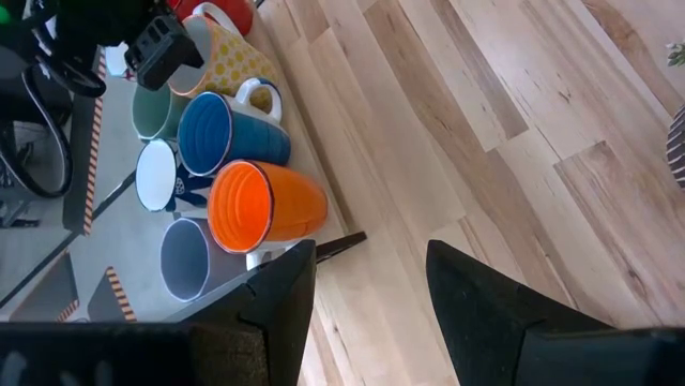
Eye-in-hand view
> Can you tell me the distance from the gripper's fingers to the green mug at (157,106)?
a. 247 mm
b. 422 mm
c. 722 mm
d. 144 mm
b
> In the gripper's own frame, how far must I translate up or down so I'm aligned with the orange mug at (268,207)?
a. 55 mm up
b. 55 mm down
b
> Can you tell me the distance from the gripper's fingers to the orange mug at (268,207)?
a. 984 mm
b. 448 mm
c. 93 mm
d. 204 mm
d
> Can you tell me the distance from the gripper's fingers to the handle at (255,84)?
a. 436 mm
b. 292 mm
b
